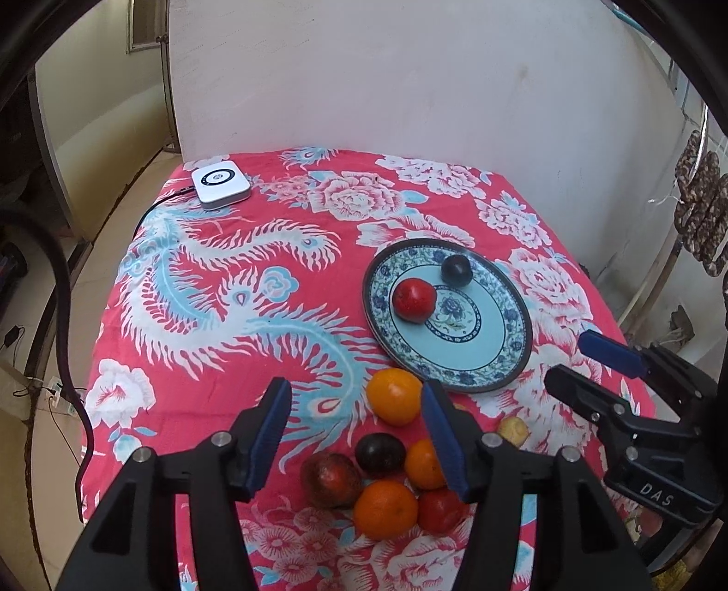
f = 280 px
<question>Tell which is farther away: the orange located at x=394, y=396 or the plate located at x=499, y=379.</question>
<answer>Between the orange located at x=394, y=396 and the plate located at x=499, y=379, the greater distance from the camera belongs to the plate.</answer>
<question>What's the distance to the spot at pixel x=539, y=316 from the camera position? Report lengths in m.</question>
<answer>The spot at pixel x=539, y=316 appears at a camera distance of 0.240 m.</answer>
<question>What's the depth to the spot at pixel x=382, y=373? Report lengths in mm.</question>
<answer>The spot at pixel x=382, y=373 appears at a camera distance of 156 mm.</answer>
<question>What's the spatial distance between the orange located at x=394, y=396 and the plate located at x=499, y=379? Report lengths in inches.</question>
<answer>The straight-line distance between the orange located at x=394, y=396 and the plate located at x=499, y=379 is 3.5 in.</answer>
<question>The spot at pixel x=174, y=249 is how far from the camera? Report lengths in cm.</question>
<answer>The spot at pixel x=174, y=249 appears at a camera distance of 21.5 cm.</answer>
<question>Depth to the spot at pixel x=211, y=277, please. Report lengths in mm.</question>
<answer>In this image, the depth of the spot at pixel x=211, y=277 is roughly 209 mm.</answer>
